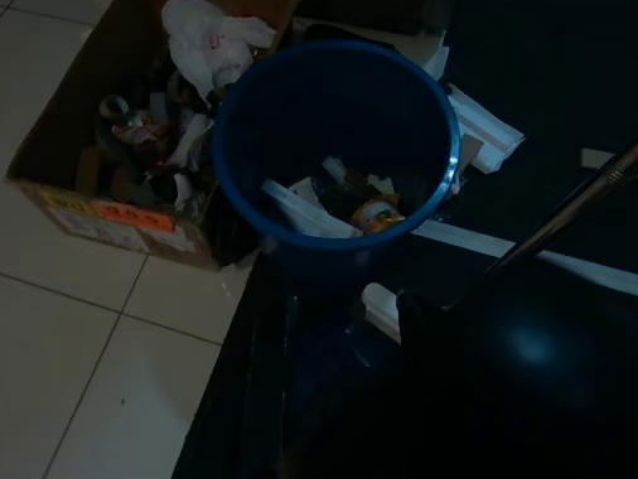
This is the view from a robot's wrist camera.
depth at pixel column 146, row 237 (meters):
0.645
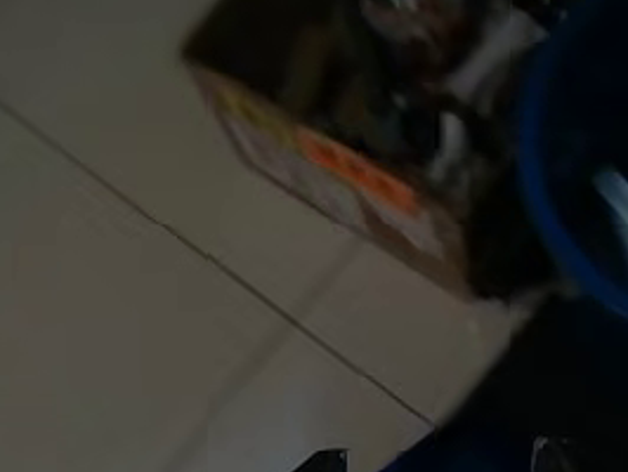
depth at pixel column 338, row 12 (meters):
0.759
